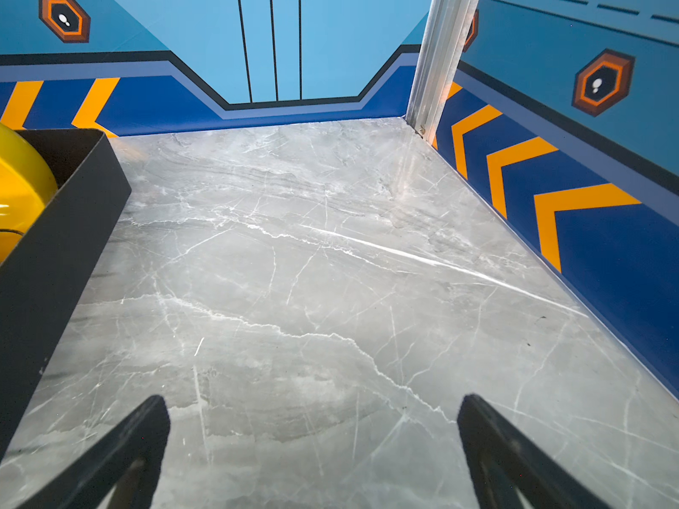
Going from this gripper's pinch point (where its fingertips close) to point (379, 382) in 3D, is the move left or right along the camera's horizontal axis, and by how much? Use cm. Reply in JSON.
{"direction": "right", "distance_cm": 3.2}

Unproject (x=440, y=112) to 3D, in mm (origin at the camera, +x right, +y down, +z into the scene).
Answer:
(154, -207, 450)

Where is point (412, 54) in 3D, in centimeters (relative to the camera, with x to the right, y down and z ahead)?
(10.5, -27.6, 42.2)

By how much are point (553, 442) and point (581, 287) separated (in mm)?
187

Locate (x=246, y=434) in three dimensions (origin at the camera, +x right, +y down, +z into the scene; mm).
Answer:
(-51, 91, 153)

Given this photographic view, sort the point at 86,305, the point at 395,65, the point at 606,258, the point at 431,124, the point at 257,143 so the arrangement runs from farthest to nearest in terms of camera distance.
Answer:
the point at 431,124
the point at 395,65
the point at 257,143
the point at 606,258
the point at 86,305

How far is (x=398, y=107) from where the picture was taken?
47.1 cm

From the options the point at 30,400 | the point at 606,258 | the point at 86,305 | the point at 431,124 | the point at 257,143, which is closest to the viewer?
the point at 30,400

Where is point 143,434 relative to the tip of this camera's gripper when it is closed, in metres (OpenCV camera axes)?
(-0.045, -0.002, -0.021)

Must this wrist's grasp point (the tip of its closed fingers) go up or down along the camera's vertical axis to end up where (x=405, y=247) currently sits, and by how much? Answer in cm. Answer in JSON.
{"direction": "up", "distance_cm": 5.4}

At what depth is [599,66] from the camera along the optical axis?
0.844 feet

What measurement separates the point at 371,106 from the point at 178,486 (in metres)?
0.477

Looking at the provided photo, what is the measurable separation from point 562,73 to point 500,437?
336 millimetres

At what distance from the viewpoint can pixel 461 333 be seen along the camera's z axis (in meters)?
0.207

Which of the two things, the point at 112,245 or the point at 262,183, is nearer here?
the point at 112,245

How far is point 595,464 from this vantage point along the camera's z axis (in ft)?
0.543

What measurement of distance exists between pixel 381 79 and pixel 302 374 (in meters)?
0.418

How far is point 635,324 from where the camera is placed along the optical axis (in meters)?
0.264

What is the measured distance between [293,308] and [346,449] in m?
0.088

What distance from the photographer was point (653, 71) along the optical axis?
22.7 centimetres

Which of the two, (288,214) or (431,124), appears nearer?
(288,214)

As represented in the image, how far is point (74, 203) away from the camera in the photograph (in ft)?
0.578

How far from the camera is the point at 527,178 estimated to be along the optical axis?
1.099ft

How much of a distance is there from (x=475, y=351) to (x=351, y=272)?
99 mm

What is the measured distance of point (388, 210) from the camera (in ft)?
0.947

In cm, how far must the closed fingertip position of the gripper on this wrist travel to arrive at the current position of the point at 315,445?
7.6

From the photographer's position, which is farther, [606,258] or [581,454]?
[606,258]
